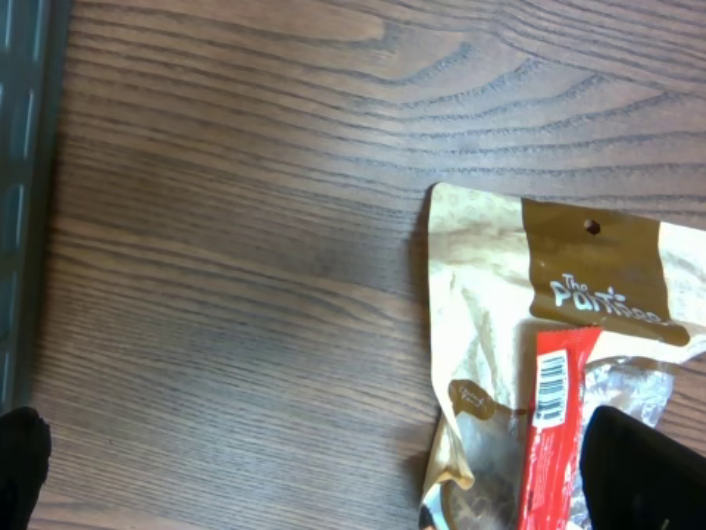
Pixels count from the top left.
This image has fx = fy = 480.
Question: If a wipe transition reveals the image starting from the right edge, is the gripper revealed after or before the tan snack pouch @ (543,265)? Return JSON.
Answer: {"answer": "after"}

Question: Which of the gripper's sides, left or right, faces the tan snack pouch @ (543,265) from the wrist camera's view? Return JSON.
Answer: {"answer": "right"}

